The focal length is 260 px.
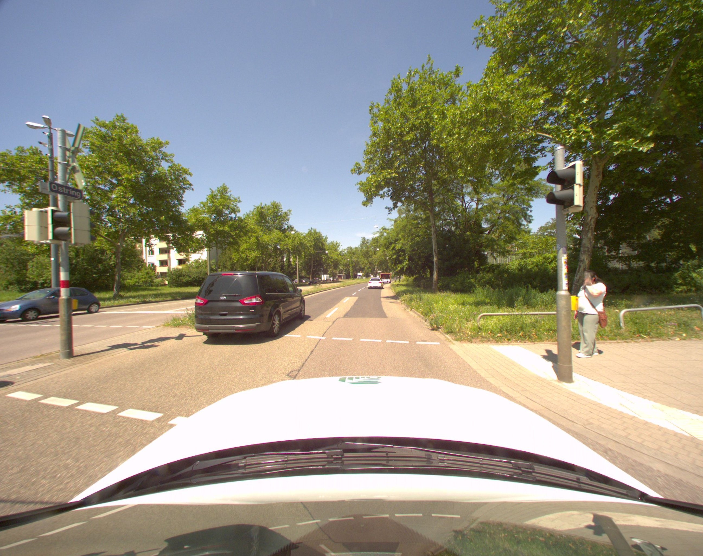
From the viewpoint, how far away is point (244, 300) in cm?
529

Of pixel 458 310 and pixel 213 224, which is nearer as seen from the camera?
pixel 458 310

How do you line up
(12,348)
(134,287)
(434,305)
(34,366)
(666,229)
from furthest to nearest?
(134,287) > (666,229) > (434,305) > (12,348) > (34,366)

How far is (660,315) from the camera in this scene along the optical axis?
617 cm

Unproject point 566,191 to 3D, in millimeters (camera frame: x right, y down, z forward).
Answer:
(2640, -1053, 3309)

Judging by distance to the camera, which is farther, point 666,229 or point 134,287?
point 134,287

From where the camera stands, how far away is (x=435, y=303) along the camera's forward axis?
10.3 meters

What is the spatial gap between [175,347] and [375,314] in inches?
256

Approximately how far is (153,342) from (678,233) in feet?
68.7

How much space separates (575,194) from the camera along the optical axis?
330cm

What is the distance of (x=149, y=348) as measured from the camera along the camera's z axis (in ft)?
17.9

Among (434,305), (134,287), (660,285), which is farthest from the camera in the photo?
(134,287)

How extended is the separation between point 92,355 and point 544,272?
1749 cm

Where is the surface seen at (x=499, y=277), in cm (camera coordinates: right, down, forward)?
(895, 7, 1643)

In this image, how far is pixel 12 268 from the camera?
32478mm

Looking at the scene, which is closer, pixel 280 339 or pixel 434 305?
pixel 280 339

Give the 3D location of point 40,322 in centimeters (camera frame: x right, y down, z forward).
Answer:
(-1207, 174, 1004)

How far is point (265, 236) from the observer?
137ft

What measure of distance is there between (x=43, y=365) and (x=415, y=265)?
28.2 metres

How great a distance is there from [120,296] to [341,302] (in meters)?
21.3

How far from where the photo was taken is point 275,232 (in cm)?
4617

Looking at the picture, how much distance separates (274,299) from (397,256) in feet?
80.6

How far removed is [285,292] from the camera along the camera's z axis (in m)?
7.77
